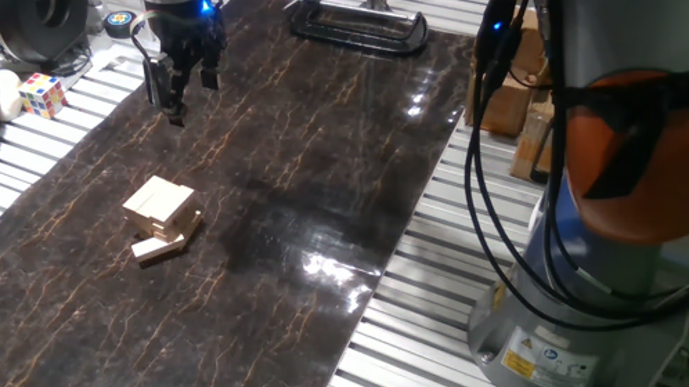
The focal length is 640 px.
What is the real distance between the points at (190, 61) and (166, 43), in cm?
3.8
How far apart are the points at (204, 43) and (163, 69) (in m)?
0.08
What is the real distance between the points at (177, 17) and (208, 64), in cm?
13.3
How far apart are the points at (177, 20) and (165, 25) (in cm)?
1.7
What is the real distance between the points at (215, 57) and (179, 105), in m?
0.09
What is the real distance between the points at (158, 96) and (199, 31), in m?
0.09
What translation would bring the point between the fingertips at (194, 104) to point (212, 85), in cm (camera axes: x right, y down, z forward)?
2.1, -3.1, 2.2
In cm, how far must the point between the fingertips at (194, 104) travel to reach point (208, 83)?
4.3
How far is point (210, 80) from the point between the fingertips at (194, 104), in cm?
4.4
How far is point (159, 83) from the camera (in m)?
0.73
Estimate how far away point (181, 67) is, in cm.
75.8
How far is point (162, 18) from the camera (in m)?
0.71
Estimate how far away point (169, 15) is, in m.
0.70
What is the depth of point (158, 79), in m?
0.73
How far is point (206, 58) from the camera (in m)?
0.83
